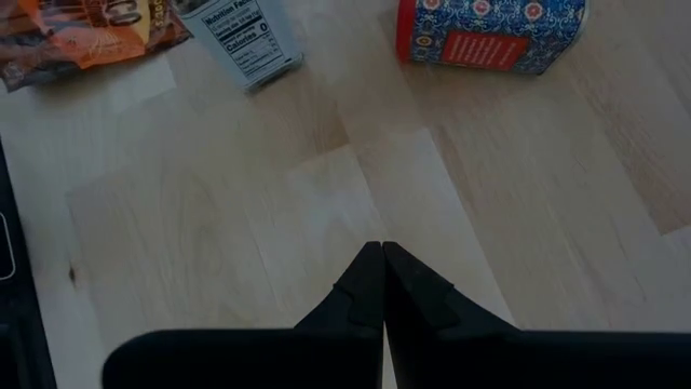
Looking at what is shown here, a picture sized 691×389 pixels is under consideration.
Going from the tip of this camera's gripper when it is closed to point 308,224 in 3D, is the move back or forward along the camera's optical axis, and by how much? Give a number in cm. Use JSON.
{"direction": "forward", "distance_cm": 8.8}

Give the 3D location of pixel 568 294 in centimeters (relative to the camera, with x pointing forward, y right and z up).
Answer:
(18.0, 11.4, -5.1)

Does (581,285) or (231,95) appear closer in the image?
(581,285)

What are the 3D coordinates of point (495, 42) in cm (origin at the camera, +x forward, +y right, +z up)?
(16.9, 7.2, 7.4)

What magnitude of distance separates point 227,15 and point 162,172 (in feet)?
0.341

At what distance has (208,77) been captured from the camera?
0.704 ft

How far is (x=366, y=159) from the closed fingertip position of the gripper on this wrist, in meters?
0.098

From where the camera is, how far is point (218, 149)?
208 millimetres

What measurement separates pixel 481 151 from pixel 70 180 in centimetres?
24.5

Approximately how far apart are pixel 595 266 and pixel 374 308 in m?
0.171

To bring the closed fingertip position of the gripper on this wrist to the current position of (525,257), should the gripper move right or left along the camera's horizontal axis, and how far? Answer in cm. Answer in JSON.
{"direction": "right", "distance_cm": 8.3}

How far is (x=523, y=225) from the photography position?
18.7cm

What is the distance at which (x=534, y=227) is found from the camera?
186 millimetres

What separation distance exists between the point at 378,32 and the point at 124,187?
17.8cm

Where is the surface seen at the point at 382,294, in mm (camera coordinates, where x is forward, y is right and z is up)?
(71, 7, -20)

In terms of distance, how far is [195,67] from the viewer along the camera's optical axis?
21.6 cm

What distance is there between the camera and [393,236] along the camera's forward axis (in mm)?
192

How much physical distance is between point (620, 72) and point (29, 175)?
355 millimetres

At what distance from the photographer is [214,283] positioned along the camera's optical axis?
0.645 ft

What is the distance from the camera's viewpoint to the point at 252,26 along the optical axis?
0.162 m

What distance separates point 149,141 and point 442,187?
0.176 meters

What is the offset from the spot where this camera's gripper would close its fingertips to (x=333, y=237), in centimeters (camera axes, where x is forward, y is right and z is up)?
(8.5, -1.9, -0.5)

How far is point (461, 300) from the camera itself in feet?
0.223

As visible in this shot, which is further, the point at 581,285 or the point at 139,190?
the point at 139,190
